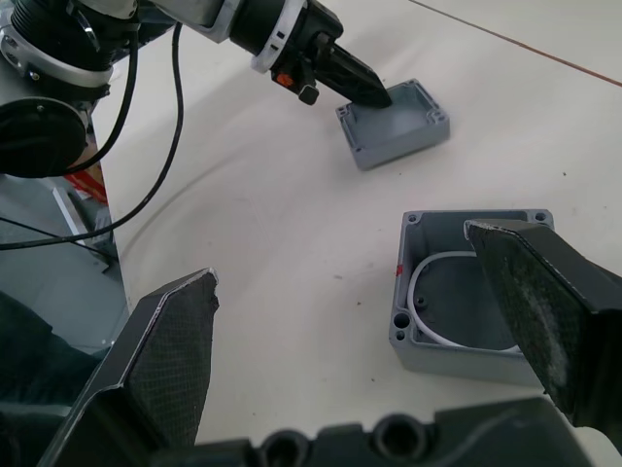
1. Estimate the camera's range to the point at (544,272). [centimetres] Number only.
7.0
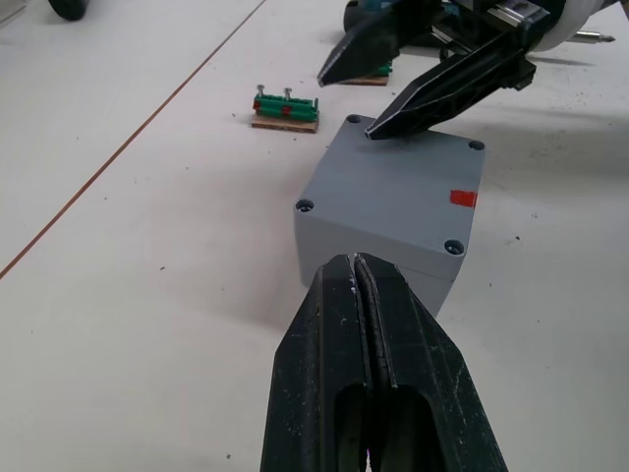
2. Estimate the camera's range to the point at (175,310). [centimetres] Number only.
19.9
